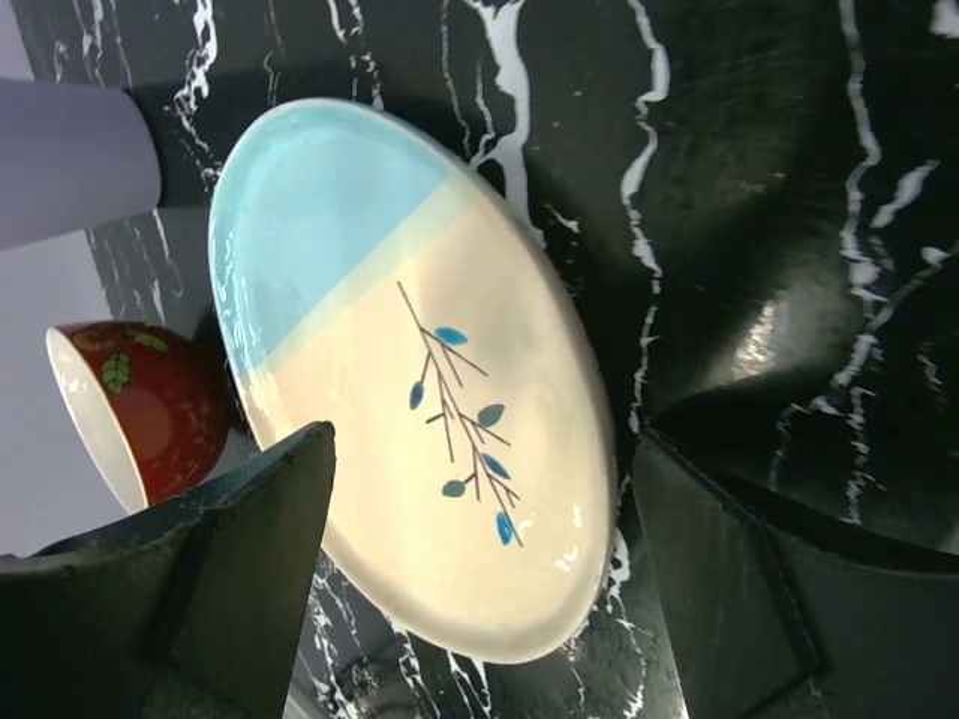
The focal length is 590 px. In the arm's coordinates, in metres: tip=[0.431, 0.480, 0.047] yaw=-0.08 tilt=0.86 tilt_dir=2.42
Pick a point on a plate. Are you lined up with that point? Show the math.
Plate: at (391, 310)
Where the gripper would land if it went straight down: (528, 415)
Gap right in the image ~ -0.058 m
Gap up in the image ~ 0.018 m
Image right, in the arm's axes = (cos(yaw), sin(yaw)) = (cos(-0.08), sin(-0.08)) = (0.997, -0.080)
Image up, in the arm's axes = (-sin(yaw), cos(yaw)) = (0.080, 0.997)
Move = gap right * image right + gap up * image up = -0.058 * (0.997, -0.080) + 0.018 * (0.080, 0.997) = (-0.056, 0.023) m
New position = tip + move = (0.431, 0.480) + (-0.056, 0.023) = (0.375, 0.503) m
Distance to move = sqrt((-0.056)**2 + 0.023**2) = 0.061 m
Lined up (within 0.02 m)? 0.061 >= 0.02, so no
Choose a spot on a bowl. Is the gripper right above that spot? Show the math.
Bowl: at (144, 393)
Where the gripper would land if it went straight down: (528, 415)
Gap right in the image ~ -0.210 m
Gap up in the image ~ -0.046 m (measured in the arm's xy plane; from this camera angle, the point appears above the landing spot)
Image right, in the arm's axes = (cos(yaw), sin(yaw)) = (cos(-0.08), sin(-0.08)) = (0.997, -0.080)
Image up, in the arm's axes = (-sin(yaw), cos(yaw)) = (0.080, 0.997)
Move = gap right * image right + gap up * image up = -0.210 * (0.997, -0.080) + (-0.046) * (0.080, 0.997) = (-0.213, -0.029) m
New position = tip + move = (0.431, 0.480) + (-0.213, -0.029) = (0.218, 0.451) m
Distance to move = sqrt((-0.213)**2 + (-0.029)**2) = 0.215 m
Lined up (within 0.02 m)? 0.215 >= 0.02, so no
